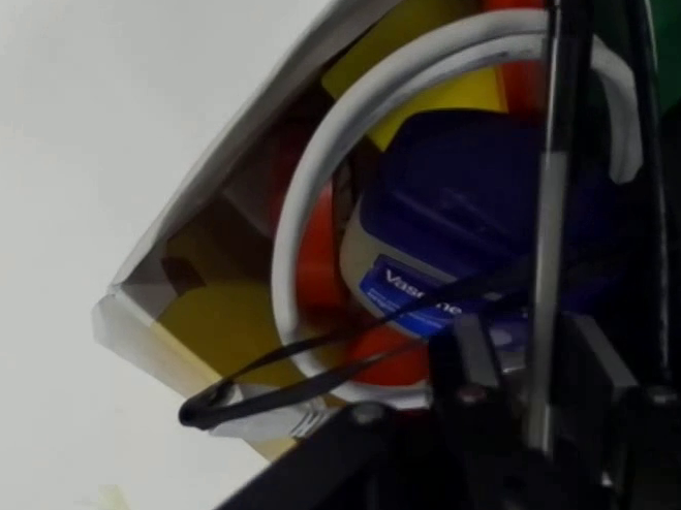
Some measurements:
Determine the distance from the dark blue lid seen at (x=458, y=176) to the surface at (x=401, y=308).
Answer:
42 mm
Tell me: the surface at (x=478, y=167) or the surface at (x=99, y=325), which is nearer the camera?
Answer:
The surface at (x=478, y=167)
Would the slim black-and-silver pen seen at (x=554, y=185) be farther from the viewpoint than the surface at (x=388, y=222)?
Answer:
No
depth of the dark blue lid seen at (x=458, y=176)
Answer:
172 mm
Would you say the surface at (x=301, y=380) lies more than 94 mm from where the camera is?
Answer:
Yes
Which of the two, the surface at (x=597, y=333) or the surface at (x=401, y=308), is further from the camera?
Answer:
The surface at (x=401, y=308)
